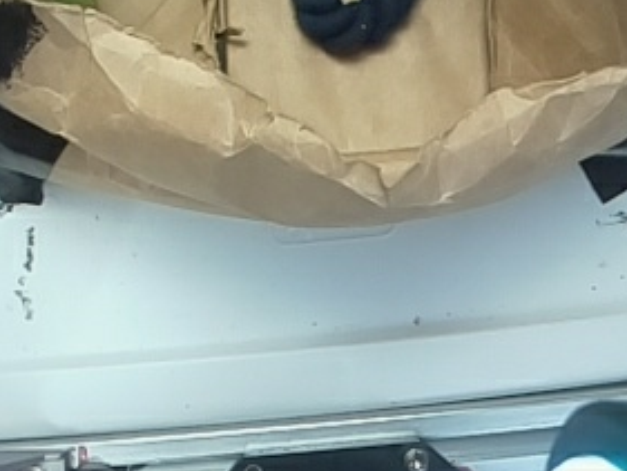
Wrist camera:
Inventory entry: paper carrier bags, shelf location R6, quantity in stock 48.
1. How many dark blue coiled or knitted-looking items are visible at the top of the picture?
One
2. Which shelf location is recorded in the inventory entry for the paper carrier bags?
The recorded shelf location is R6.
3. How far off is the spot at pixel (121, 43) from the spot at (304, 315)?
The actual distance between the spot at (304, 315) and the spot at pixel (121, 43) is close to 150 mm.
4. How long would a straight line from the spot at pixel (152, 237) to the spot at pixel (355, 387) be?
In the real scene, the spot at pixel (152, 237) and the spot at pixel (355, 387) are separated by 98 mm, point to point.
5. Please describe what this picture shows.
The picture shows an open, crumpled brown bag with a dark blue item inside it, resting on a pale surface, with parts of a gripper along the bottom edge.
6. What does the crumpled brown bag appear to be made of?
Brown paper
